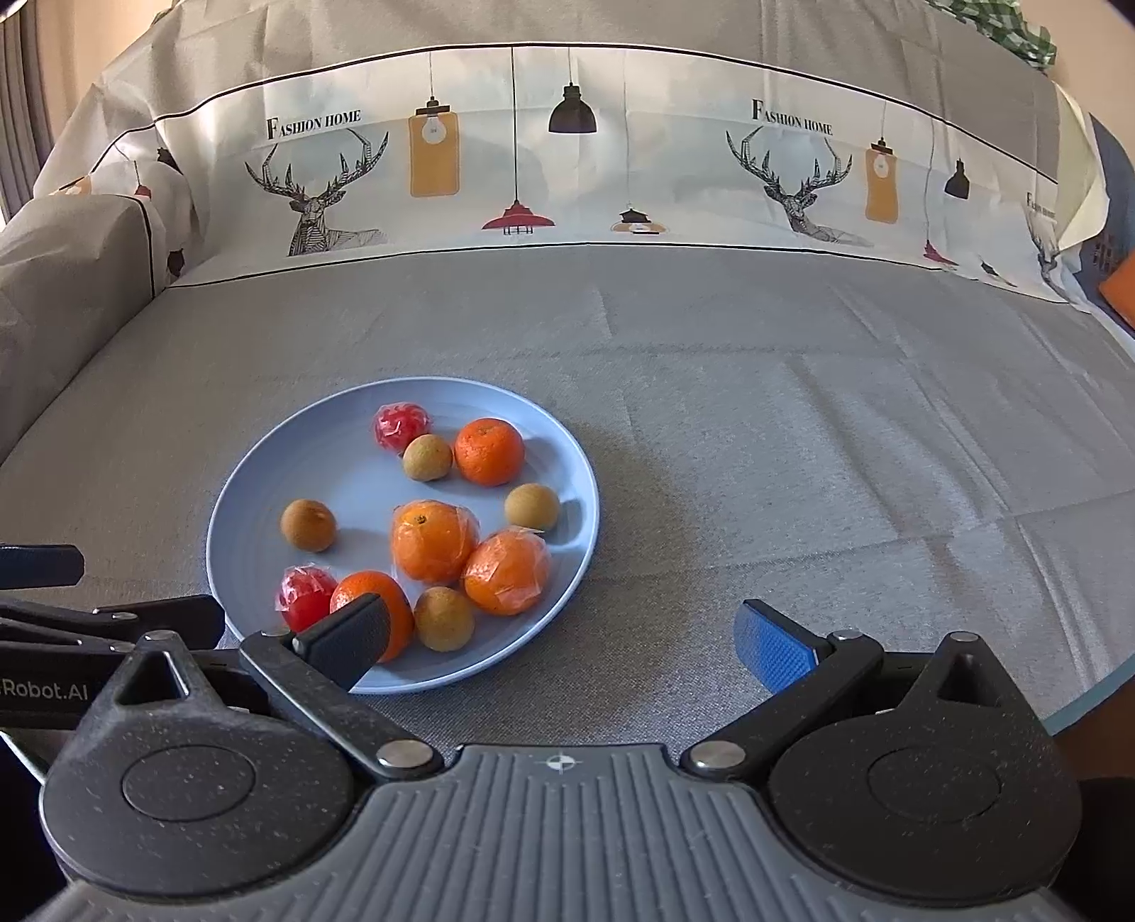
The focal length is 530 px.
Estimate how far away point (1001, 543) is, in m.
0.25
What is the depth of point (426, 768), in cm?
5.6
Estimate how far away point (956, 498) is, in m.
0.28
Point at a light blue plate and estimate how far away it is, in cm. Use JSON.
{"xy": [325, 456], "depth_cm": 28.9}
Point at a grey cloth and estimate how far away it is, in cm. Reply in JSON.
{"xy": [900, 452], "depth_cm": 31.1}
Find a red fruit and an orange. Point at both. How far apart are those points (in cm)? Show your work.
Red fruit: pixel (399, 424), depth ~ 28.5 cm
Orange: pixel (486, 450), depth ~ 26.9 cm
Gap in the image plane ~ 5.4 cm
Depth gap = 28.5 - 26.9 = 1.6 cm
Distance = sqrt(gap in the image plane**2 + depth gap**2) = sqrt(5.4**2 + 1.6**2) = 5.6 cm
